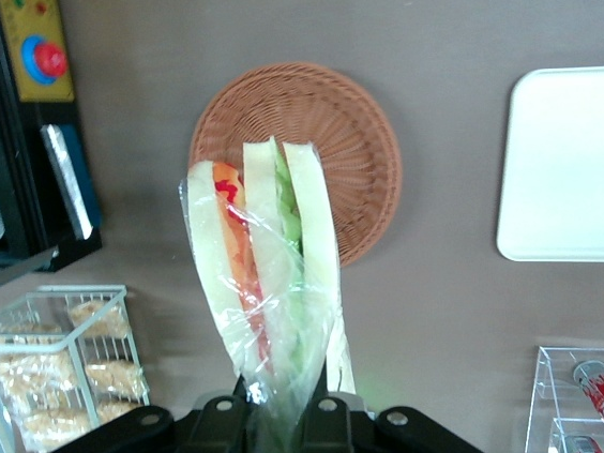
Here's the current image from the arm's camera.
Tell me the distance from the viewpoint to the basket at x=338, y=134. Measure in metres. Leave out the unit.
0.581
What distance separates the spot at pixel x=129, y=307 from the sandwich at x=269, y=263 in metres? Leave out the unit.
0.683
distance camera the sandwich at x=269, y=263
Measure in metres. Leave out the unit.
0.154
